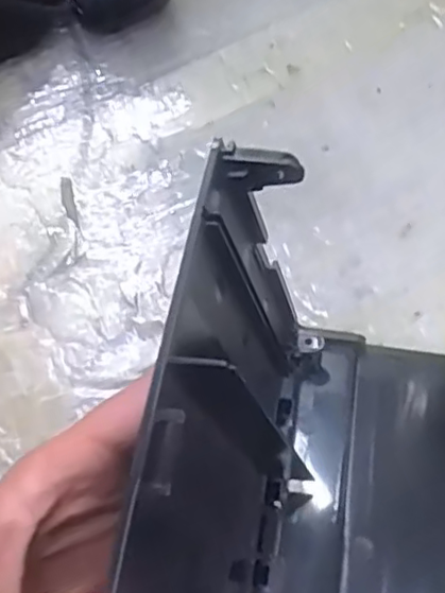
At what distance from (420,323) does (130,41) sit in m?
0.22

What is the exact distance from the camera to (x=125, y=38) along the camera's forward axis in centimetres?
37.0

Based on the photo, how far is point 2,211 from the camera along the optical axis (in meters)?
0.33

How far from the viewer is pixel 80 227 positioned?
0.32 meters

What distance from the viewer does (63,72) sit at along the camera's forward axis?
14.33 inches

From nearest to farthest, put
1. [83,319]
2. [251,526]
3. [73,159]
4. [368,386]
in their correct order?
[251,526], [368,386], [83,319], [73,159]

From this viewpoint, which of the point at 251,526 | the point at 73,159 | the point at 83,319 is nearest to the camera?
the point at 251,526

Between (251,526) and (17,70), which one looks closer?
(251,526)

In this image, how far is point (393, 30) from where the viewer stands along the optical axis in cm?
36.6

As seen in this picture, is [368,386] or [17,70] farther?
[17,70]

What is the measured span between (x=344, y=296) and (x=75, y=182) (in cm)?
14.2

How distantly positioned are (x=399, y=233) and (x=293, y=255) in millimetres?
52

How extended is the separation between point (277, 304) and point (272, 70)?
0.554 ft

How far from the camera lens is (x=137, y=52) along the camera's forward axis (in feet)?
1.20

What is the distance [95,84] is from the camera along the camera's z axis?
1.175 feet

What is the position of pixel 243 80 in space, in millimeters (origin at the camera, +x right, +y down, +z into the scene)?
(11, -116, 354)

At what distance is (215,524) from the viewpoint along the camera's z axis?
0.640 feet

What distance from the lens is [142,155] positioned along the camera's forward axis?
0.34 meters

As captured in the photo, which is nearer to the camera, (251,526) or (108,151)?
(251,526)

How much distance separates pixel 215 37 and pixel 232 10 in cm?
2.2

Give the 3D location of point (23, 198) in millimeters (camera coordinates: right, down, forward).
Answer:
(-97, -48, 330)

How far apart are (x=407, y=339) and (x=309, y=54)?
0.580 feet

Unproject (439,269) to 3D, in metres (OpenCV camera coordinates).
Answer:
(0.100, -0.012, 0.303)
